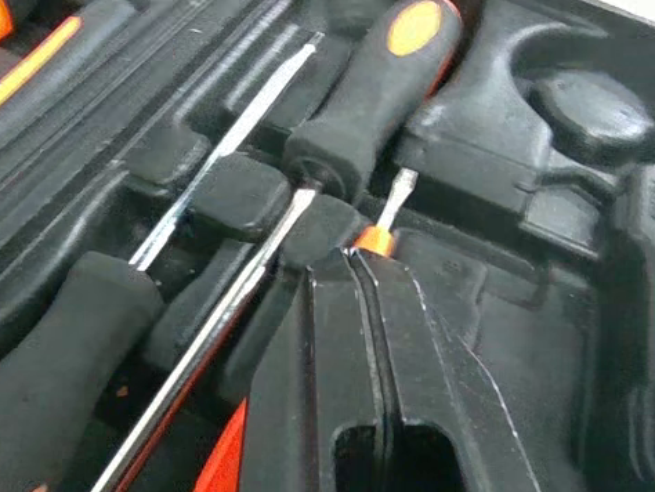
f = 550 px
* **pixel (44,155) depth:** 4.2 inches.
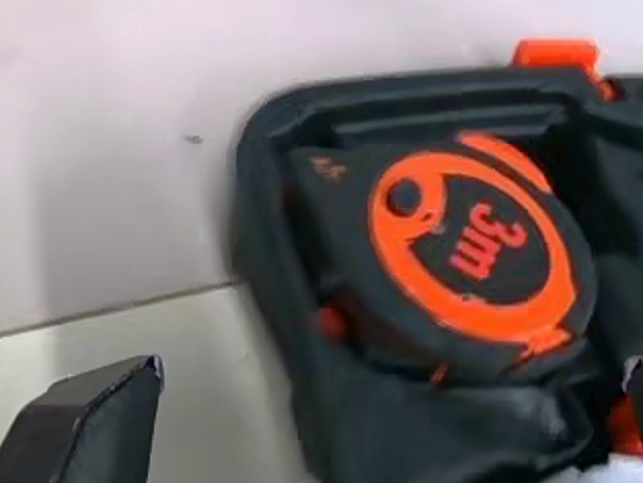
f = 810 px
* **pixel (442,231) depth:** 6.1 inches.
